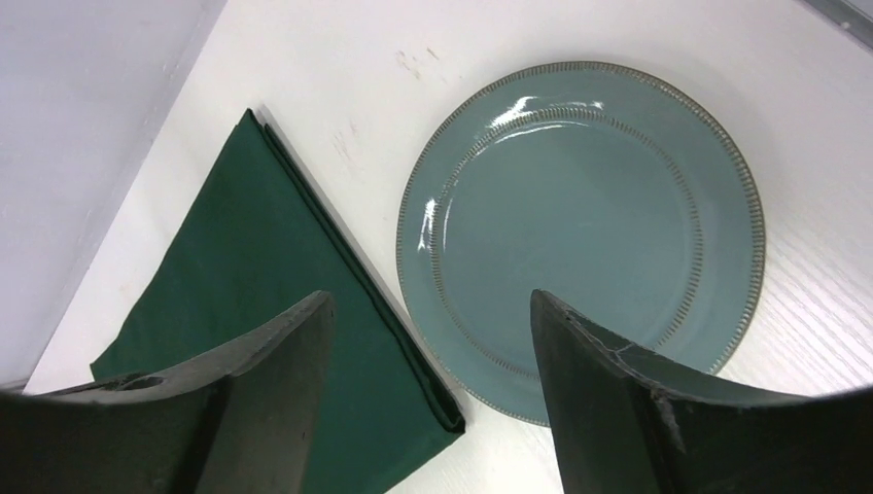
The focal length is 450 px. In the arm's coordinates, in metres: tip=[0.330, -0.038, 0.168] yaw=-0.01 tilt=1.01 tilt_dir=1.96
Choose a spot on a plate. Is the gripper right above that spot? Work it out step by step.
Plate: at (580, 196)
Spot straight below the gripper: (561, 276)
Gap right in the image ~ 0.012 m
Gap up in the image ~ 0.049 m
Image right, in the arm's axes = (cos(yaw), sin(yaw)) = (cos(-0.01), sin(-0.01)) = (1.000, -0.010)
Image up, in the arm's axes = (-sin(yaw), cos(yaw)) = (0.010, 1.000)
Move = gap right * image right + gap up * image up = 0.012 * (1.000, -0.010) + 0.049 * (0.010, 1.000) = (0.012, 0.049) m
Goal = tip + move = (0.330, -0.038) + (0.012, 0.049) = (0.342, 0.011) m
Length of the move = sqrt(0.012**2 + 0.049**2) = 0.050 m
Lined up (within 0.02 m)? 0.050 >= 0.02, so no
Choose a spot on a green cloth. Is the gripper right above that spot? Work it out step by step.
Green cloth: at (258, 251)
Spot straight below the gripper: (561, 276)
Gap right in the image ~ -0.294 m
Gap up in the image ~ 0.016 m
Image right, in the arm's axes = (cos(yaw), sin(yaw)) = (cos(-0.01), sin(-0.01)) = (1.000, -0.010)
Image up, in the arm's axes = (-sin(yaw), cos(yaw)) = (0.010, 1.000)
Move = gap right * image right + gap up * image up = -0.294 * (1.000, -0.010) + 0.016 * (0.010, 1.000) = (-0.294, 0.019) m
Goal = tip + move = (0.330, -0.038) + (-0.294, 0.019) = (0.036, -0.019) m
Length of the move = sqrt((-0.294)**2 + 0.019**2) = 0.295 m
Lined up (within 0.02 m)? 0.295 >= 0.02, so no
